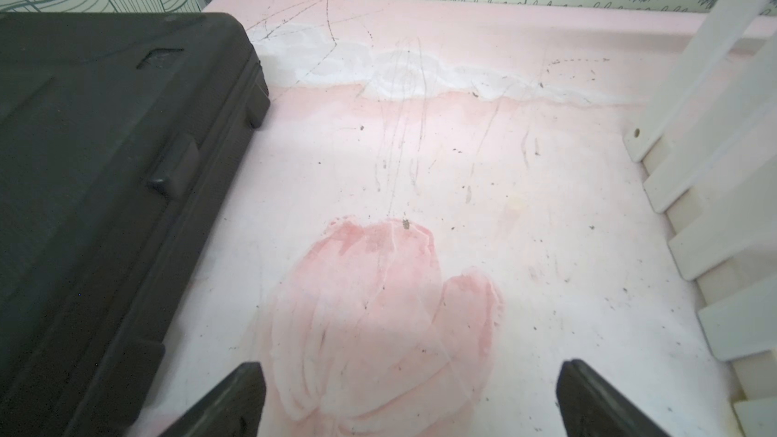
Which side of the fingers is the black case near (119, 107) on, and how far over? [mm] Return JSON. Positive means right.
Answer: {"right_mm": -137}
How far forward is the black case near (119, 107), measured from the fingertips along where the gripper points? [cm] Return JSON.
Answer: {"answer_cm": 9}
